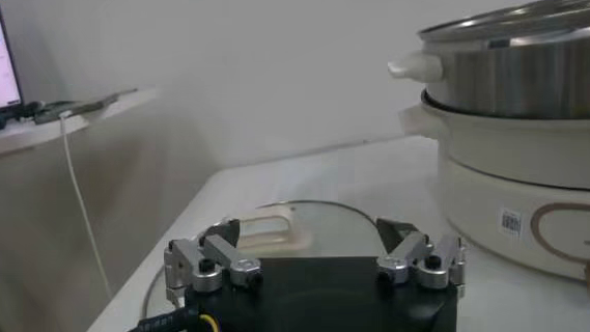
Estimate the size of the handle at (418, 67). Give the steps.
Physical size ≈ 5.2 cm
Opposite edges: (388, 67), (442, 67)
Apparent size = 442 - 388 = 54 px
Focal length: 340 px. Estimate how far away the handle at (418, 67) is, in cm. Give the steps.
Distance from the camera = focal length · physical size / apparent size = 340 · 5.2 / 54 = 32.7 cm
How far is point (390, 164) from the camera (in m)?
0.600
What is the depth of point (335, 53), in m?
0.680
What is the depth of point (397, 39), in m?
0.659
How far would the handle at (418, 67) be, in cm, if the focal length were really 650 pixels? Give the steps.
Distance from the camera = focal length · physical size / apparent size = 650 · 5.2 / 54 = 62.6 cm
